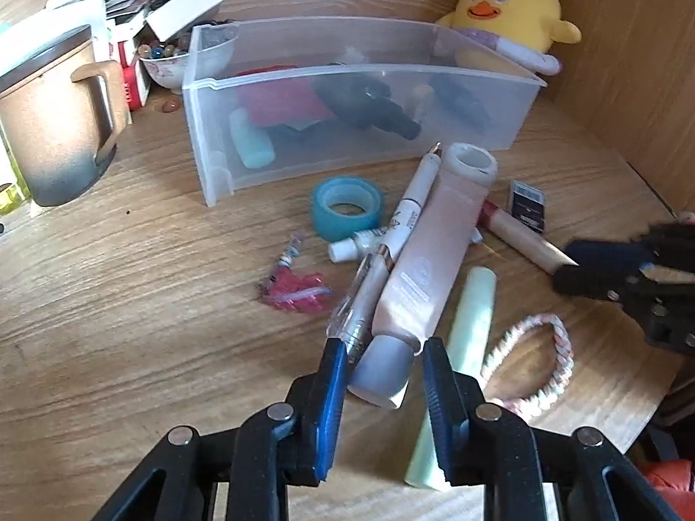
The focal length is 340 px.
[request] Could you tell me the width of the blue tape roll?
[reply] 0.039 meters
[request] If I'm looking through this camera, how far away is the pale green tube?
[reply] 0.138 meters
